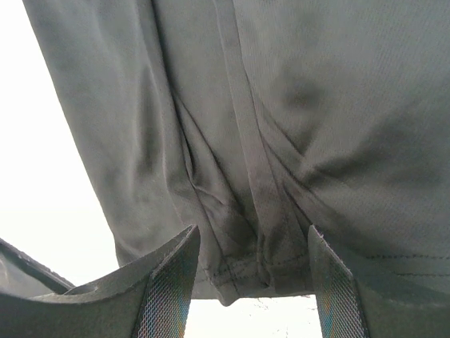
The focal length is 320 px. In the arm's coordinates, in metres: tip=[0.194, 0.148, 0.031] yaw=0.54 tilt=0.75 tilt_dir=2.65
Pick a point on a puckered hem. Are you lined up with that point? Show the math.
Puckered hem: at (240, 268)
Where the gripper would land, going straight down: (264, 222)
Gap right in the picture: about -0.014 m
Gap up in the picture: about -0.030 m
Picture right, in the arm's axes = (cos(yaw), sin(yaw)) = (cos(0.54), sin(0.54)) = (0.858, 0.514)
Picture up, in the arm's axes = (-sin(yaw), cos(yaw)) = (-0.514, 0.858)
Move = gap right * picture right + gap up * picture up = -0.014 * (0.858, 0.514) + (-0.030) * (-0.514, 0.858) = (0.003, -0.033) m
Goal = tip + move = (0.194, 0.148) + (0.003, -0.033) = (0.197, 0.115) m
Distance to move = sqrt(0.003^2 + (-0.033)^2) = 0.033 m
Lined up (within 0.02 m)? 0.033 >= 0.02, so no
